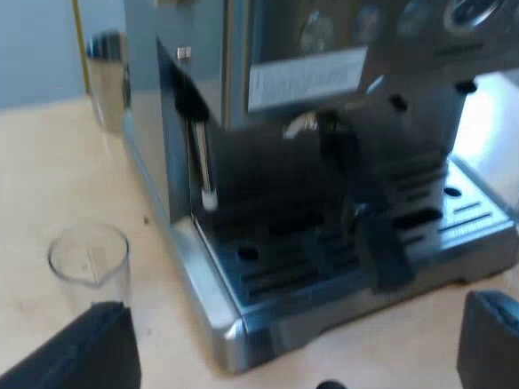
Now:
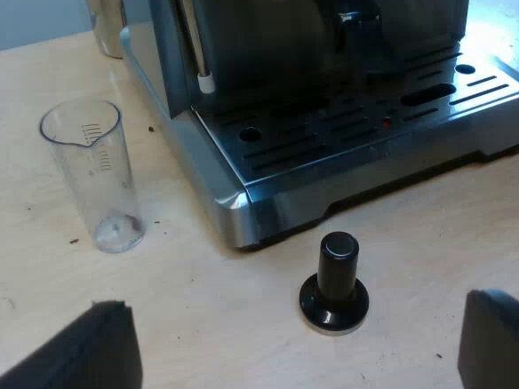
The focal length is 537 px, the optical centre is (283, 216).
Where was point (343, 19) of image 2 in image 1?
[356, 211]
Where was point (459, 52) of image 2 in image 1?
[448, 171]
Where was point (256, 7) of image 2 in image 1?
[264, 135]
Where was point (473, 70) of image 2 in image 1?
[460, 194]
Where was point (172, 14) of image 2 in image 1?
[184, 139]
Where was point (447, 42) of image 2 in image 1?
[436, 158]
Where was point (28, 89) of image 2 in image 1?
[22, 162]
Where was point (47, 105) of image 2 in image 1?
[41, 183]
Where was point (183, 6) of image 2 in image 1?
[196, 137]
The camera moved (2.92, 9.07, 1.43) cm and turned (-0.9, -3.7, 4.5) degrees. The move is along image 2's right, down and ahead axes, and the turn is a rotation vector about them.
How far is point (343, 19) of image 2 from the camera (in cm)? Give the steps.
In image 1: (356, 211)
Lens distortion: small
With the camera's turn undone = (356, 211) rotated by (0.9, 3.7, -4.5) degrees = (391, 195)
Shift in y = 195 - 19 = 176 px
Pixels from centre = 195 - 216 = -21 px
Depth = (focal length · move down - pixels from centre · move ahead) / shift = (537 · 9.07 - (-21) · 1.43) / 176 = (4870.59 - (-30.03)) / 176 = 4900.62 / 176 = 27.8 cm
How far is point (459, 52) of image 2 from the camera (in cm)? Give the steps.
In image 1: (448, 171)
Lens distortion: small
With the camera's turn undone = (448, 171) rotated by (0.9, 3.7, -4.5) degrees = (483, 147)
Shift in y = 147 - 52 = 95 px
Pixels from centre = 147 - 216 = -69 px
Depth = (focal length · move down - pixels from centre · move ahead) / shift = (537 · 9.07 - (-69) · 1.43) / 95 = (4870.59 - (-98.67)) / 95 = 4969.26 / 95 = 52.3 cm
